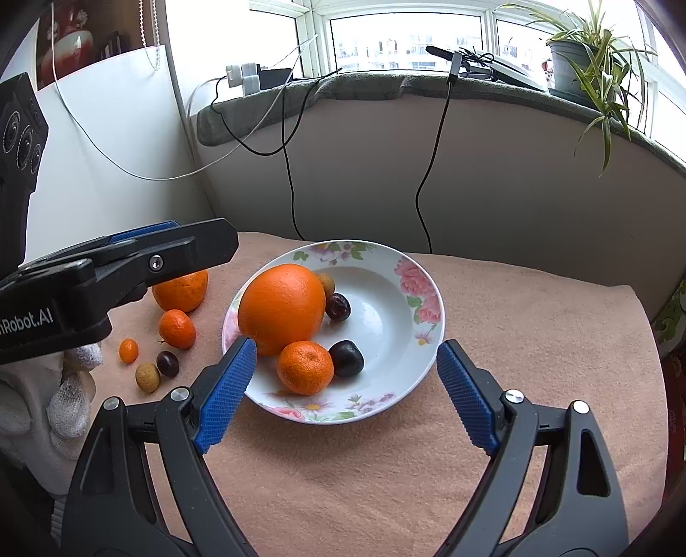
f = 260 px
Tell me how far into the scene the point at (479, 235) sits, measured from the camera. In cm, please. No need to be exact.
Close to 38cm.
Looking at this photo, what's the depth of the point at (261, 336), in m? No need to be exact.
About 0.17m.
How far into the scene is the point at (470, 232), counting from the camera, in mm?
That's 381mm.
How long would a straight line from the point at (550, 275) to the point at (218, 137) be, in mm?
It comes to 582mm.
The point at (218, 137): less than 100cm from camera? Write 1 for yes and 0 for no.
1
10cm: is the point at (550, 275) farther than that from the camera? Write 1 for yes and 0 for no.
1
